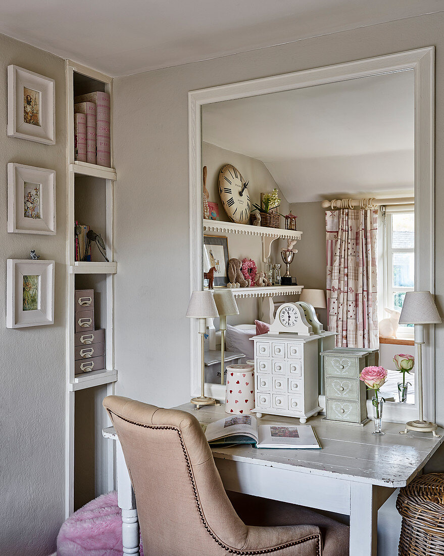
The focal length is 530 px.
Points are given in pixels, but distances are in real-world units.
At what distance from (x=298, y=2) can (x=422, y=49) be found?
0.52 meters

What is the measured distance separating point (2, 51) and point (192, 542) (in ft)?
6.98

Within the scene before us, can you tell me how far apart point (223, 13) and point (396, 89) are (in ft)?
2.51

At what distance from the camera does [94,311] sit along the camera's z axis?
290cm

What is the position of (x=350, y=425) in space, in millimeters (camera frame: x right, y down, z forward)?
(504, 578, 2084)

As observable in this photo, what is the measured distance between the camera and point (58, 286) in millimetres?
2623

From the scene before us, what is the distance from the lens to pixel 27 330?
2457mm

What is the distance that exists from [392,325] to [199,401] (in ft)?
3.02

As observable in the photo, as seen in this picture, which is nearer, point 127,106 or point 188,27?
point 188,27

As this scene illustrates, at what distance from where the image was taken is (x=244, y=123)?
2512 mm

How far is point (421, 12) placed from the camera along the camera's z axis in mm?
2082

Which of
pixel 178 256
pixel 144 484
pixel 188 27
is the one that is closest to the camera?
pixel 144 484

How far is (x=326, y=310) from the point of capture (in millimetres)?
2326

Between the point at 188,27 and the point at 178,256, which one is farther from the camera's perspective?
the point at 178,256

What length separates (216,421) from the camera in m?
2.15

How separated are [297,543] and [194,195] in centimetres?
161

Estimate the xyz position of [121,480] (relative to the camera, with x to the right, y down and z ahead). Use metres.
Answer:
(-0.39, 0.78, 2.05)

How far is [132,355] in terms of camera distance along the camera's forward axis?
285cm

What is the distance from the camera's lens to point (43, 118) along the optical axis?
251 cm

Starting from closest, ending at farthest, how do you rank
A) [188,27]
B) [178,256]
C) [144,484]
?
[144,484], [188,27], [178,256]

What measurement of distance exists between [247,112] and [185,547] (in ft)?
6.05

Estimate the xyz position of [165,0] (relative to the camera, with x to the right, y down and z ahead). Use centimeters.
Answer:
(-21, -104, 200)

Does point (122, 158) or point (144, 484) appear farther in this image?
point (122, 158)
